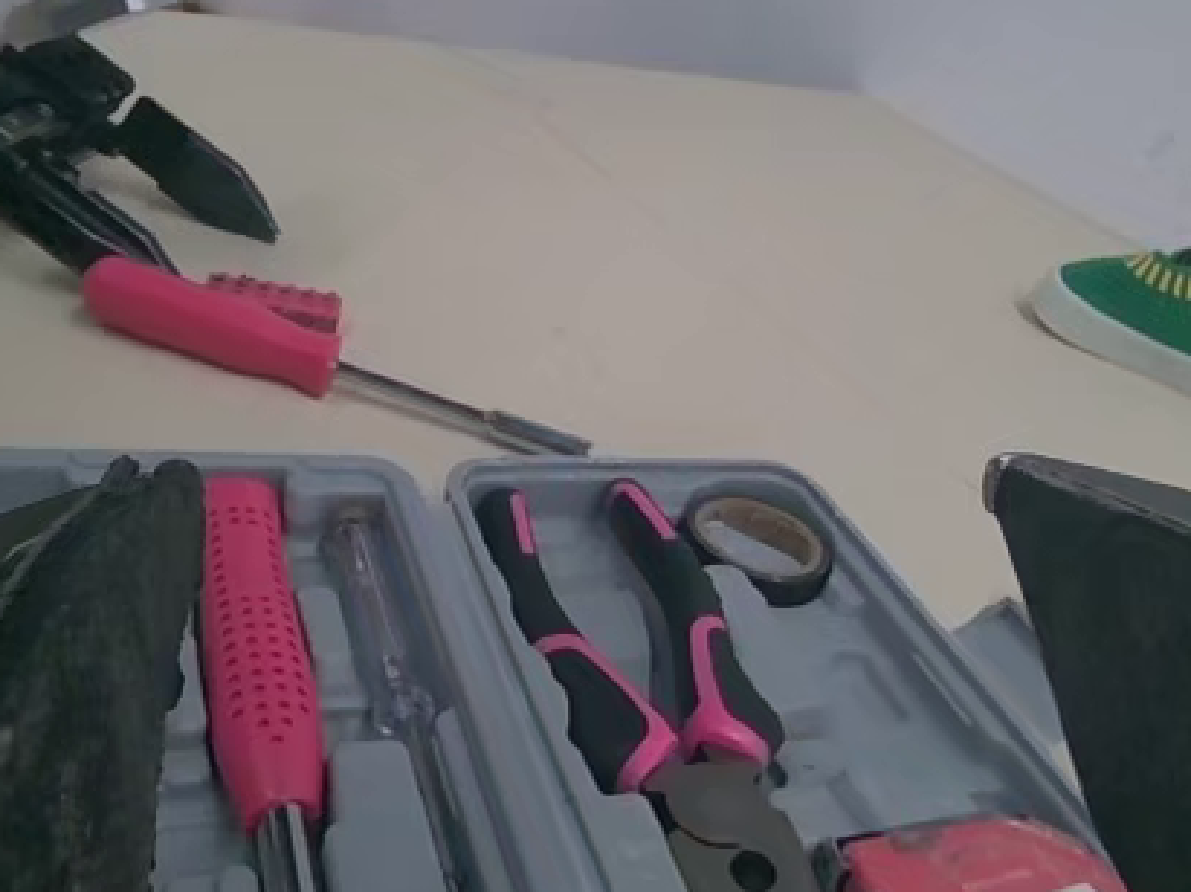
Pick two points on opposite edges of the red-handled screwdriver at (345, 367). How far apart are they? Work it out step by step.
Real size: about 17.0 cm
Edge pixels: (84, 280), (587, 448)
Size in pixels = sqrt((587 - 84)^2 + (448 - 280)^2) = 530 px
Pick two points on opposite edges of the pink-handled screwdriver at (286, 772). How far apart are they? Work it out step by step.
Real size: about 1.9 cm
Edge pixels: (223, 780), (324, 768)
Size in pixels = sqrt((324 - 223)^2 + (780 - 768)^2) = 102 px
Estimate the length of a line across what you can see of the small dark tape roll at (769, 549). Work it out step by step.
Real size: about 4.3 cm
Edge pixels: (695, 501), (822, 583)
Size in pixels = sqrt((822 - 695)^2 + (583 - 501)^2) = 151 px
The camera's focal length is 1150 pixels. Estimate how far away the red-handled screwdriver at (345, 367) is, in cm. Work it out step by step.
Distance from the camera = focal length * real size / size in pixels = 1150 * 17.0 / 530 = 36.9 cm
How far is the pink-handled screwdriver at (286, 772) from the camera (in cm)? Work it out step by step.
Distance from the camera = focal length * real size / size in pixels = 1150 * 1.9 / 102 = 21.4 cm
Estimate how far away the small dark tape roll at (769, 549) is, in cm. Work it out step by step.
Distance from the camera = focal length * real size / size in pixels = 1150 * 4.3 / 151 = 32.7 cm
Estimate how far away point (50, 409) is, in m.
0.327
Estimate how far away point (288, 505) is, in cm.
28.8
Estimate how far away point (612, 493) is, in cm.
32.5
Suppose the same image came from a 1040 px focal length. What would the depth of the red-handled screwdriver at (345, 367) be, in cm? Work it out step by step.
Distance from the camera = focal length * real size / size in pixels = 1040 * 17.0 / 530 = 33.4 cm
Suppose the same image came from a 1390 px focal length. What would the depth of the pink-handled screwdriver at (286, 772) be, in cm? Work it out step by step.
Distance from the camera = focal length * real size / size in pixels = 1390 * 1.9 / 102 = 25.9 cm
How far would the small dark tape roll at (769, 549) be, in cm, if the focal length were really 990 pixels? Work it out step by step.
Distance from the camera = focal length * real size / size in pixels = 990 * 4.3 / 151 = 28.2 cm
